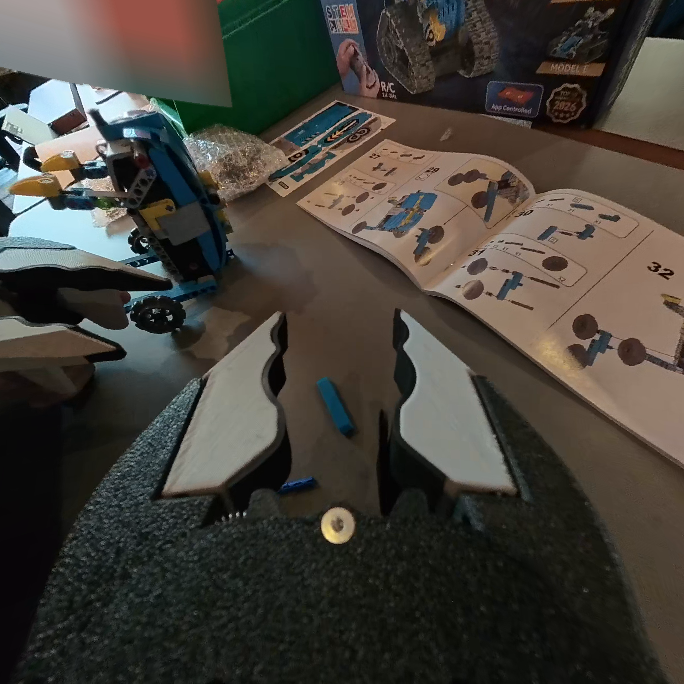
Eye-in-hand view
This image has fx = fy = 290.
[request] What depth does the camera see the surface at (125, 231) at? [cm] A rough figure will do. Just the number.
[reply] 38
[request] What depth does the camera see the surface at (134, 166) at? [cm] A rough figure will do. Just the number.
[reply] 19
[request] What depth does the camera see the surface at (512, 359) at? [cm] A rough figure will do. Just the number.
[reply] 17
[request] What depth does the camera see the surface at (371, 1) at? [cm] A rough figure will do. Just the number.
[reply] 30
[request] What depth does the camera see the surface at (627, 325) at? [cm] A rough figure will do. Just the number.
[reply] 16
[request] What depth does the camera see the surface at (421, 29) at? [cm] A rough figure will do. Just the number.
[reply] 28
